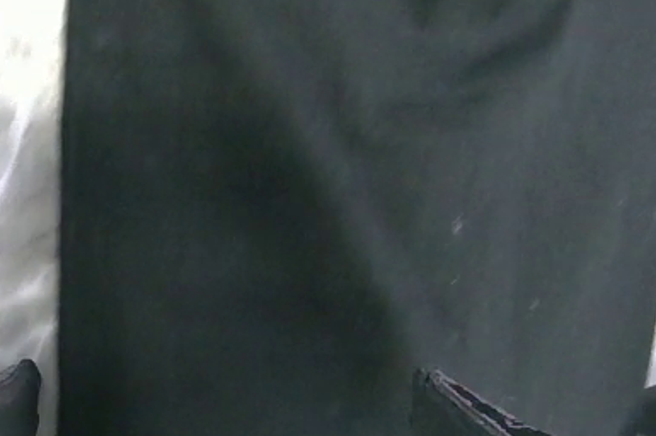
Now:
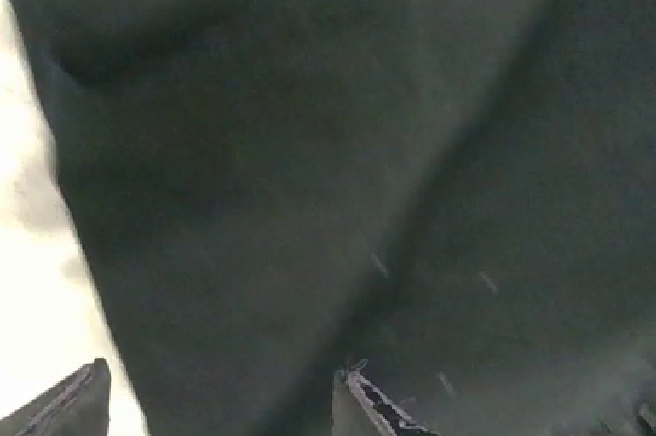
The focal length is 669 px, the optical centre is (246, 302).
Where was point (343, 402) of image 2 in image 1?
on the gripper
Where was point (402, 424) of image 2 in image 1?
on the gripper
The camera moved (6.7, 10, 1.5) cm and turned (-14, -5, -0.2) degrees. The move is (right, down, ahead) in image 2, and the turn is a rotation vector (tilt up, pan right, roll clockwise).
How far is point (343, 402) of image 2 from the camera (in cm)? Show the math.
Same point in image 1: it moves with the camera, so can't triangulate
Depth ≈ 13.2 cm
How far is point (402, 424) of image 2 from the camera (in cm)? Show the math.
Same point in image 1: it moves with the camera, so can't triangulate
Depth ≈ 10.6 cm
